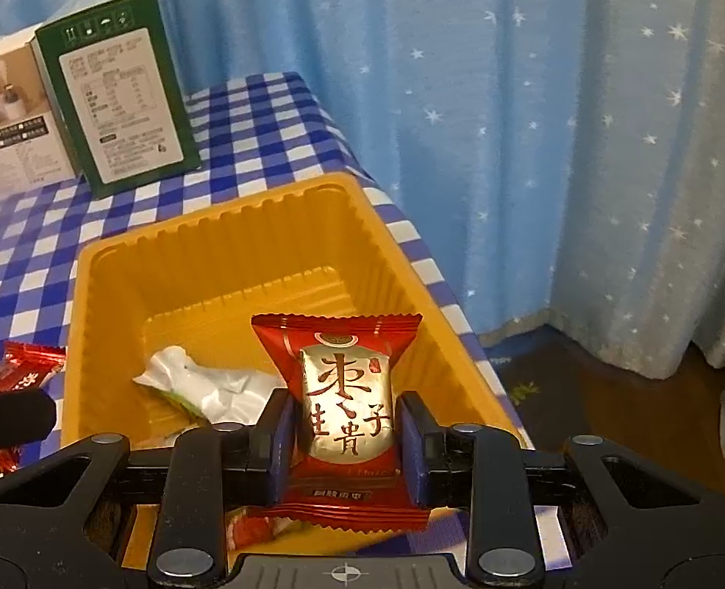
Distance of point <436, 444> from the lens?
Maybe 0.101 metres.
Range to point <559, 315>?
Roughly 1.241 metres.
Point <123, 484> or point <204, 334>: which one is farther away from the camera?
Point <204, 334>, by depth.
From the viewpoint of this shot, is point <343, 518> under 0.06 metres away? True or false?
False.
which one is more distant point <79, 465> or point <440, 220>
Point <440, 220> is the more distant one.
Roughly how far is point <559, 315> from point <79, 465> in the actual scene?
It's about 1.268 metres.
